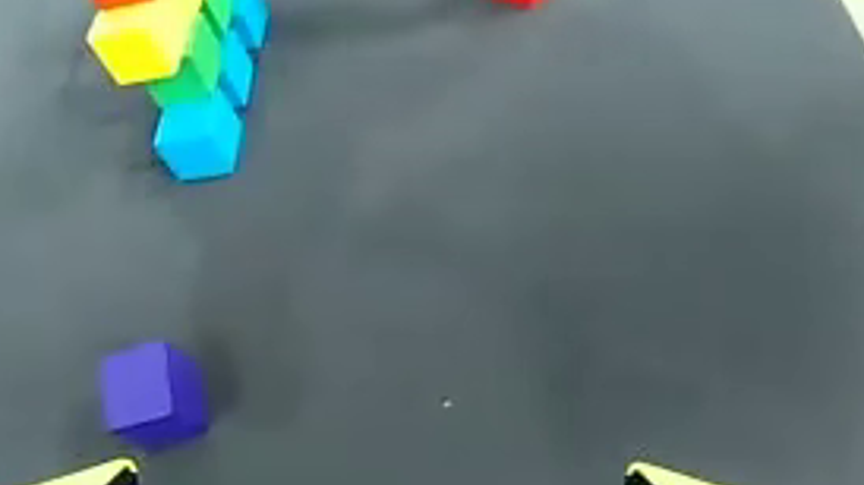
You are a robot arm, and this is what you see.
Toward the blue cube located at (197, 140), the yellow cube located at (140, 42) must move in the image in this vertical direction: down.
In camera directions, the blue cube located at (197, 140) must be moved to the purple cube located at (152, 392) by 0 mm to the left, 101 mm down and 64 mm back.
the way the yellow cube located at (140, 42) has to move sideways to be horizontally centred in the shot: right.
